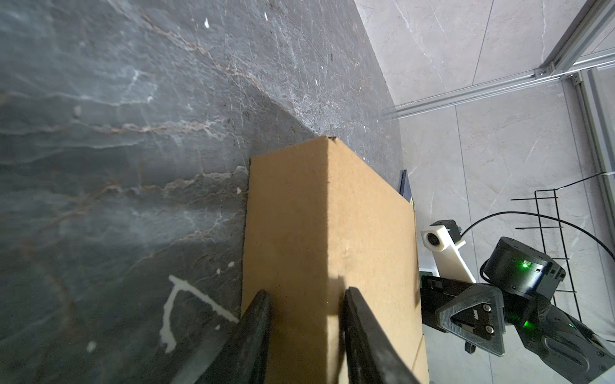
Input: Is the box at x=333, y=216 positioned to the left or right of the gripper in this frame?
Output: right
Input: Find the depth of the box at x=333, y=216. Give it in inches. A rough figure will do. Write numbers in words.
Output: four inches
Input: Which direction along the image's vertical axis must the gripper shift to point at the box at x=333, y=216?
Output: up
